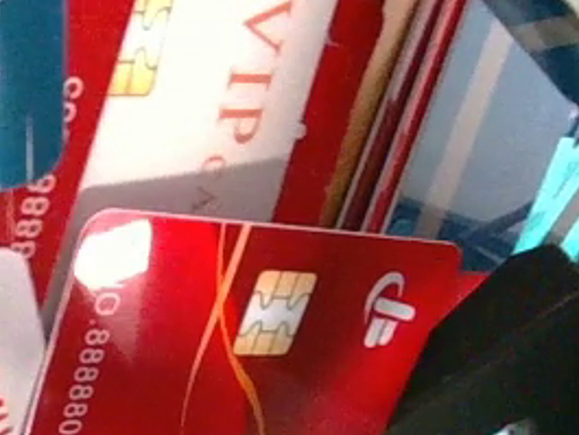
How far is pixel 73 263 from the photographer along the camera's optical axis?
0.261ft

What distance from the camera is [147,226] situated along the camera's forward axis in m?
0.084

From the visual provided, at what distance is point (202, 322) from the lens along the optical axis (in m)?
0.095

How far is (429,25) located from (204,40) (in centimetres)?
5.3

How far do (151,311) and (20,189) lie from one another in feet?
0.080

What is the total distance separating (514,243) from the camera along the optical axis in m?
0.184

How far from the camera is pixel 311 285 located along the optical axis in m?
0.104

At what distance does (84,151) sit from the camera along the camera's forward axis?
7.5 cm

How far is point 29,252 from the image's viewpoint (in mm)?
74

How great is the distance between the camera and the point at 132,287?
0.283 ft

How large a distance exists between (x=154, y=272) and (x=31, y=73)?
0.091 ft

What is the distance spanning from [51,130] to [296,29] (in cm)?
3.2

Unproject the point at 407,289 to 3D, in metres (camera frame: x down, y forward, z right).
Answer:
(0.010, 0.116, 0.015)

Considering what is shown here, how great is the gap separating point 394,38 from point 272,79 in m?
0.035

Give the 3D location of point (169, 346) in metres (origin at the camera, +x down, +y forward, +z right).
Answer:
(0.014, 0.094, -0.013)

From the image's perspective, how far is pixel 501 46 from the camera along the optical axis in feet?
0.475

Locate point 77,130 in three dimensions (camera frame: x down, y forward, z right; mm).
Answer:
(-8, 73, -18)

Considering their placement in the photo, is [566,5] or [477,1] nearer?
[566,5]
